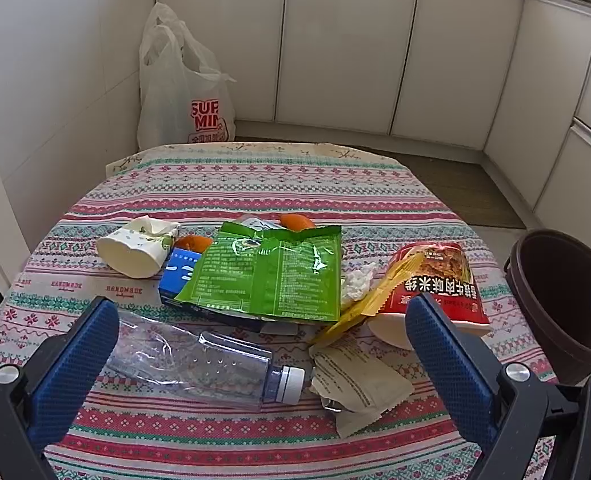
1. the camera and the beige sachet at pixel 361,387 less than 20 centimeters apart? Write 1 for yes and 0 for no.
0
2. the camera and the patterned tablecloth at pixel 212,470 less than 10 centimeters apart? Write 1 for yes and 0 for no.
0
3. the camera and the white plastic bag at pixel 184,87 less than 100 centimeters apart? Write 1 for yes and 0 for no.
1
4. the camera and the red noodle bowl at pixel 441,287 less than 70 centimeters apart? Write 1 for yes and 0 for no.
1
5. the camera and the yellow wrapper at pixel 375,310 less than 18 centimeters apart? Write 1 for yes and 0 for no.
0
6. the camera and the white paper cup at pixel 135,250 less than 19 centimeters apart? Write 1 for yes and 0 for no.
0
